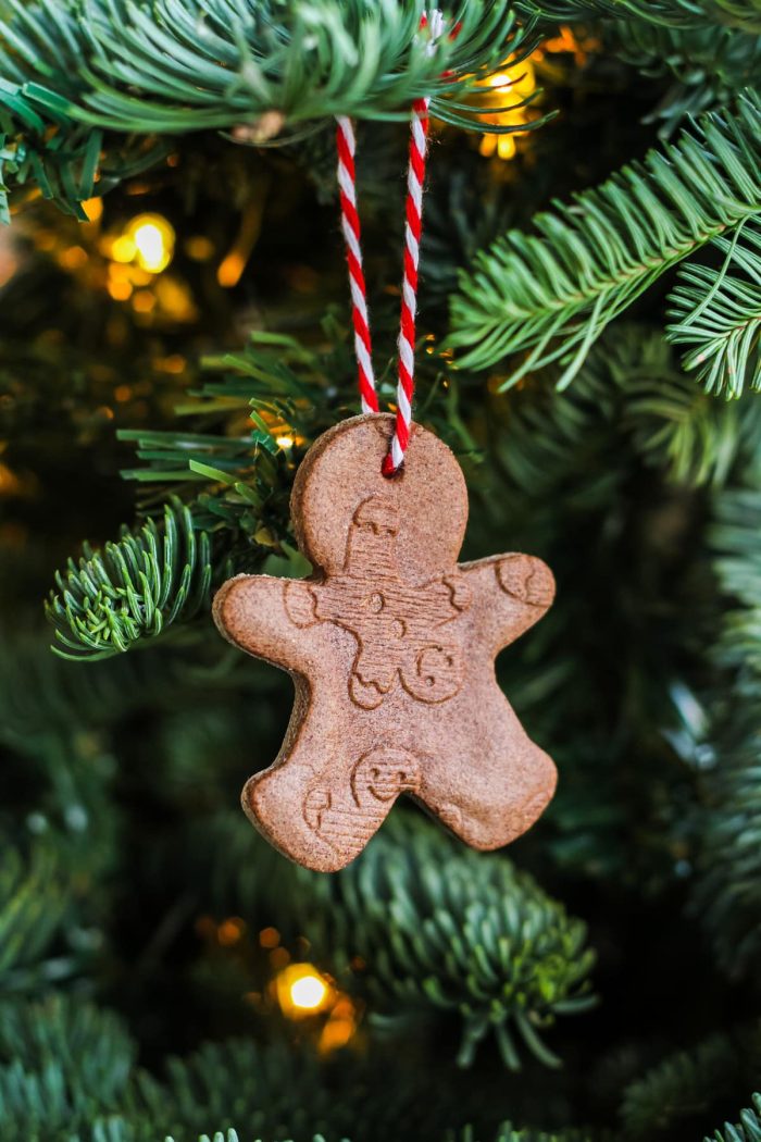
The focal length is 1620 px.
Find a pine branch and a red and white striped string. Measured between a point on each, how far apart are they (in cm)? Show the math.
Pine branch: pixel (224, 497), depth ~ 30.2 cm
Red and white striped string: pixel (411, 265), depth ~ 29.1 cm
Difference across the image ~ 5.4 cm
Depth difference = 30.2 - 29.1 = 1.1 cm
Distance = sqrt(difference across the image**2 + depth difference**2) = sqrt(5.4**2 + 1.1**2) = 5.5 cm
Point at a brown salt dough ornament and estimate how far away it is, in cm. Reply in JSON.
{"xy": [388, 655], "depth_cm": 30.3}
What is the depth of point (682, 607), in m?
0.394
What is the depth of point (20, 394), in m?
0.355
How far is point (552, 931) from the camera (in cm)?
32.9
